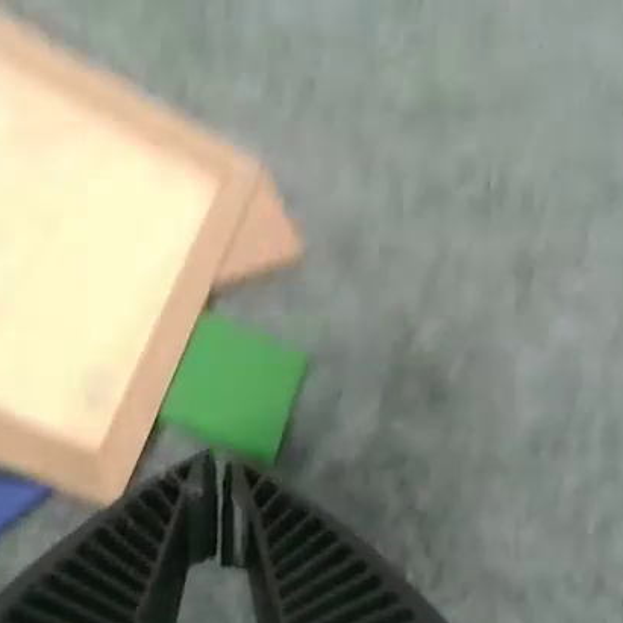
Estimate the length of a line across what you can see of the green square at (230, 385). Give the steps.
Real size ~ 3.5 cm
Opposite edges: (179, 365), (292, 410)
Size in the image = sqrt((292 - 179)**2 + (410 - 365)**2) = 122 px
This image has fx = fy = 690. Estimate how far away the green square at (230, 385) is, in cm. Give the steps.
Depth = focal length * real size / size in the image = 690 * 3.5 / 122 = 19.8 cm
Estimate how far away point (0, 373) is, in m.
0.182
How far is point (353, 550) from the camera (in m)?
0.097
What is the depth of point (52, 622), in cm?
8.5
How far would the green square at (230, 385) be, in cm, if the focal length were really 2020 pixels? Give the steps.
Depth = focal length * real size / size in the image = 2020 * 3.5 / 122 = 58.0 cm
